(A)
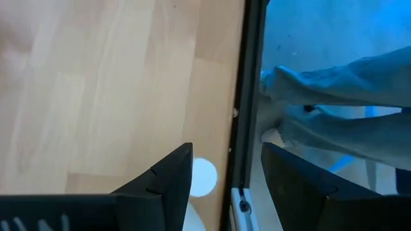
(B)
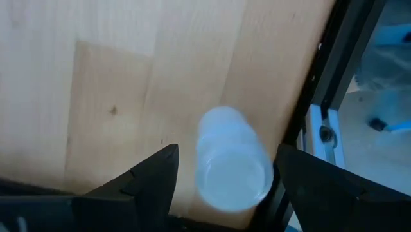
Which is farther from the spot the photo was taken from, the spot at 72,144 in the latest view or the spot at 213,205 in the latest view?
The spot at 72,144 in the latest view
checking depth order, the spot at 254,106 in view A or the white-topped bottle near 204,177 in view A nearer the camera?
The white-topped bottle near 204,177 in view A
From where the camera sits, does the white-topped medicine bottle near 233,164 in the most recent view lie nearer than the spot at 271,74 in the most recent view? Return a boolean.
True
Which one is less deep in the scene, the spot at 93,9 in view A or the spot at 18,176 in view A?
The spot at 18,176 in view A
